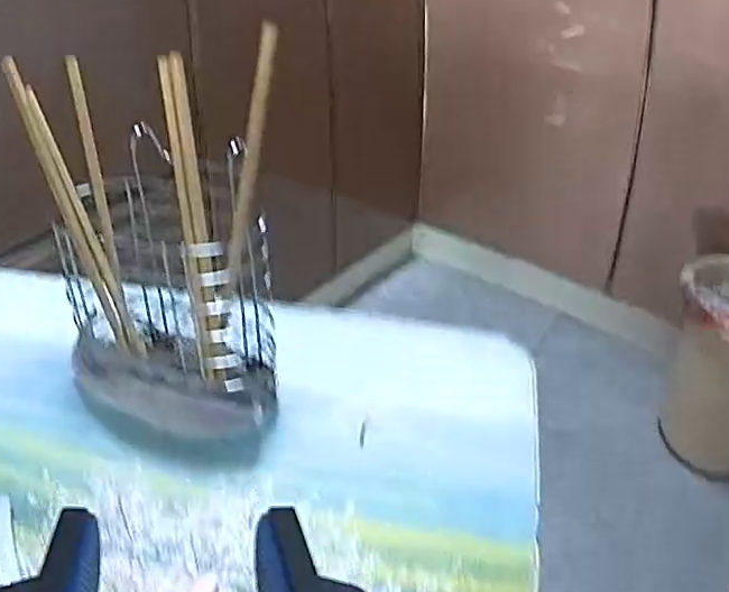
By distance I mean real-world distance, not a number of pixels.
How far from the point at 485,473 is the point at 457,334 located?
0.150 meters

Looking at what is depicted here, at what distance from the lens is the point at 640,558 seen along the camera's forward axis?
36.73 inches

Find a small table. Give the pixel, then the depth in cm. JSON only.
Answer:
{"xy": [433, 440], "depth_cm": 46.0}

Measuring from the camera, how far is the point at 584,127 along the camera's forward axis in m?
1.202

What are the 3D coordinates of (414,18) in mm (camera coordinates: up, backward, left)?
(529, -1256, -119)

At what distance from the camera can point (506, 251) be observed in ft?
4.719

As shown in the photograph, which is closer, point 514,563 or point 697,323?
point 514,563

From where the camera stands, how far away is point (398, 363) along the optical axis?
1.719ft

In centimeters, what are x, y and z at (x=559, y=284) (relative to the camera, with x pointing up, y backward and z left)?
(2.8, -139.7, -40.9)

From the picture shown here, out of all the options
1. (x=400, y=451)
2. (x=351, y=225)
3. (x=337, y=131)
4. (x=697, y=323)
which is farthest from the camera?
(x=351, y=225)

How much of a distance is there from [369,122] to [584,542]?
79.9 cm

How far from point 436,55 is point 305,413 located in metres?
1.025

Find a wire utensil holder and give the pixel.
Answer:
(175,318)

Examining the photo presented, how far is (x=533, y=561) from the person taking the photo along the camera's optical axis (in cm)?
37.8

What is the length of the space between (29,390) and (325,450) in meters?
0.228

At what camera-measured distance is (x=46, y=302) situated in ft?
1.861

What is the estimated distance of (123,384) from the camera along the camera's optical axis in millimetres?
424

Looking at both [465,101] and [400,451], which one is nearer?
[400,451]

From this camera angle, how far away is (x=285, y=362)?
0.518 metres
